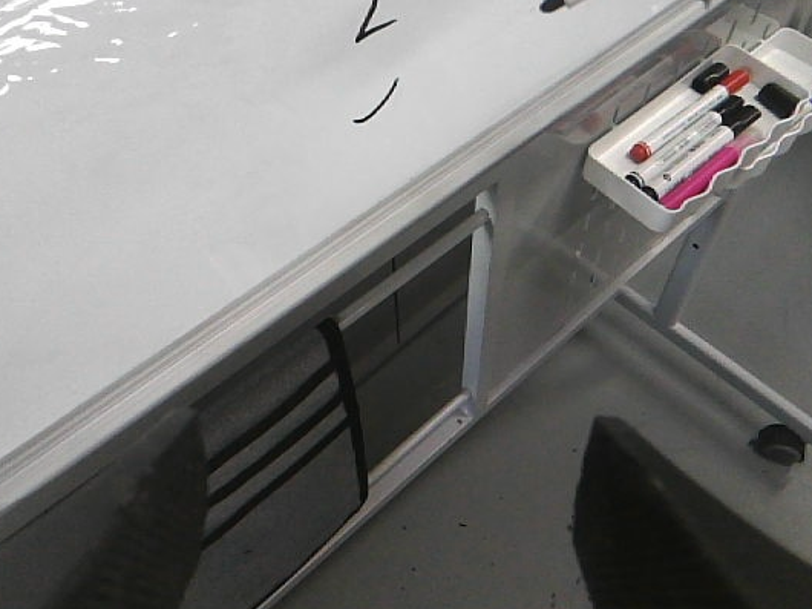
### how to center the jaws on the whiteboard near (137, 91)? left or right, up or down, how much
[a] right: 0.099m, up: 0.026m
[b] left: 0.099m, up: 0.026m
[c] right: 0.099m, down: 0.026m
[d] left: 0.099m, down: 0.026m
b

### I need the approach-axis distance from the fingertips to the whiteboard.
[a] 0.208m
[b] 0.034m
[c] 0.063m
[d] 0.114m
a

